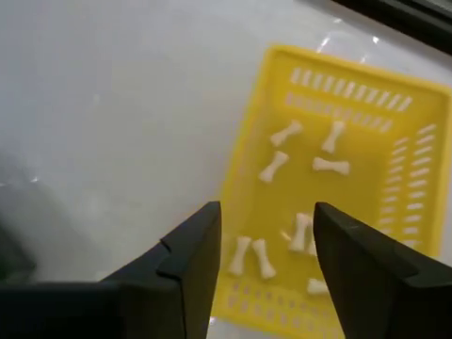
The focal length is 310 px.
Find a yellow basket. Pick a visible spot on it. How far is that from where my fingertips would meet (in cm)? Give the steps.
Where the fingertips would meet: at (275, 218), depth ≈ 10.9 cm
Yellow basket: at (351, 179), depth ≈ 21.4 cm
Forward = object depth - fingertip depth = 21.4 - 10.9 = 10.5 cm
Right of the fingertips ≈ 6.3 cm
Down from the fingertips ≈ -1.0 cm
Total distance = sqrt(forward^2 + right^2 + down^2) = sqrt(10.5^2 + 6.3^2 + (-1.0)^2) = 12.3 cm
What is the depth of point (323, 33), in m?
0.252
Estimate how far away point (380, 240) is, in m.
0.076
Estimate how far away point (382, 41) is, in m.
0.250
